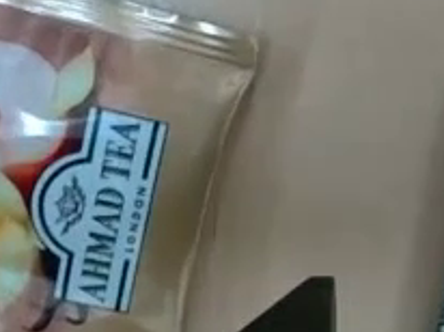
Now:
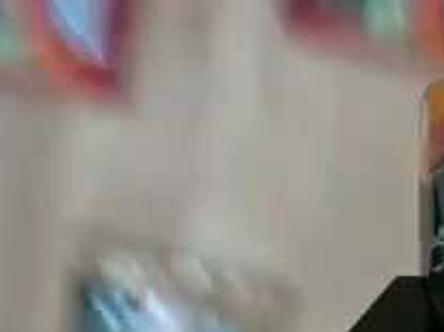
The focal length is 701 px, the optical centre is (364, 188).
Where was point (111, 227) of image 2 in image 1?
out of view
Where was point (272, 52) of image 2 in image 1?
out of view
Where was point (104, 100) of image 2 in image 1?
out of view
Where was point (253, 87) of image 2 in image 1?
out of view
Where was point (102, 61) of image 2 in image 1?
out of view
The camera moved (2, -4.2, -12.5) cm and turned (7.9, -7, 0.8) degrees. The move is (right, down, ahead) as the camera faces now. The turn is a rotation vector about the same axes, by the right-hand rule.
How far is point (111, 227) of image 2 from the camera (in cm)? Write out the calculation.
Same point in image 1: out of view, so can't triangulate
Depth ≈ 24.1 cm
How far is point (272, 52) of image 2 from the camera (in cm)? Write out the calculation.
Same point in image 1: out of view, so can't triangulate
Depth ≈ 23.4 cm
